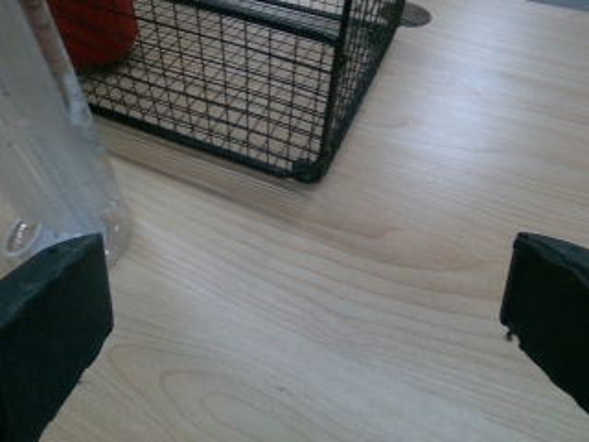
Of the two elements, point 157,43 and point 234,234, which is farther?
point 157,43

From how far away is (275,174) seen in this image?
0.256 m

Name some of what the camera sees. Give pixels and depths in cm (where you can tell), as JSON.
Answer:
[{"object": "basket", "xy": [251, 83], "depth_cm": 31.3}, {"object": "clear cup", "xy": [0, 118]}]

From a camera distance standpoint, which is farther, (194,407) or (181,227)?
(181,227)

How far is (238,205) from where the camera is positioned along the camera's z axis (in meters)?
0.243

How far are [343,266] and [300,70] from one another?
181 mm

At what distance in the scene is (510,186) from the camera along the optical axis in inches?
10.45

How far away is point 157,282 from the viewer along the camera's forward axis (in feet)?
0.690

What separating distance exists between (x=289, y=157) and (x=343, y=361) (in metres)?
0.134

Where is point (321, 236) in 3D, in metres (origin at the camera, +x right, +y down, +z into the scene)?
(0.015, 0.009, 0.234)

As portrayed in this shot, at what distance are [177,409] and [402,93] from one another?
272 mm

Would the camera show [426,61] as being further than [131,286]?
Yes

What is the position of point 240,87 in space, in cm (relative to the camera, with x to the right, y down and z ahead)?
(-4.3, -10.4, 31.1)

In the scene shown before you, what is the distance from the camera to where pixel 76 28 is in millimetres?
278

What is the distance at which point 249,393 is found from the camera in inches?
7.16

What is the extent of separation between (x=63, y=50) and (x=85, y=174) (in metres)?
0.051

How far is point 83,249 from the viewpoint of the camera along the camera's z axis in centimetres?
7.5

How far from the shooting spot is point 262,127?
284 mm
